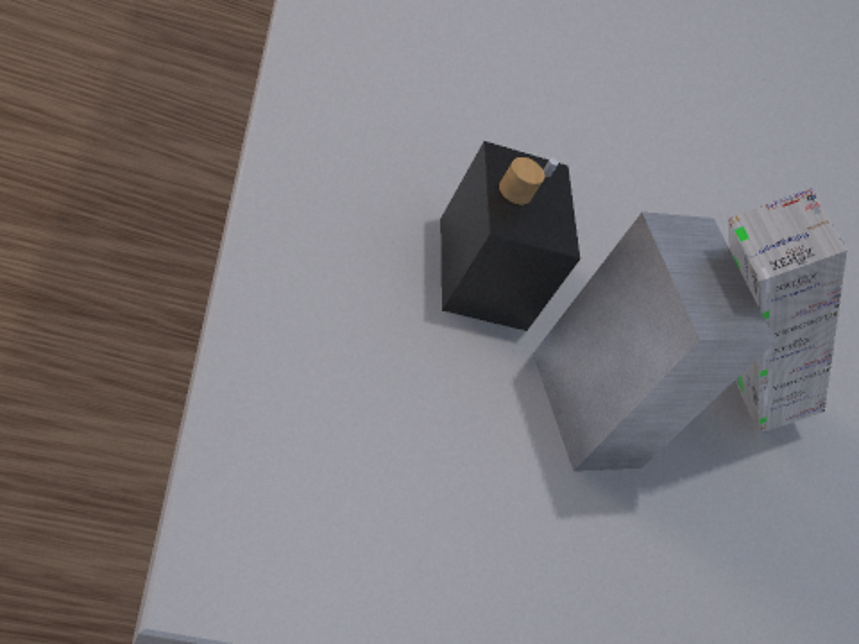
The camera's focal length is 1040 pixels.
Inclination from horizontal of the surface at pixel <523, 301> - 90°
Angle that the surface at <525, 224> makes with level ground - 0°
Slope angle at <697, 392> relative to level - 90°
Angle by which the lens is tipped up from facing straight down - 43°
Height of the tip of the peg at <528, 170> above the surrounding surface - 1.8 cm
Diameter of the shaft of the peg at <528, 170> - 2.1 cm
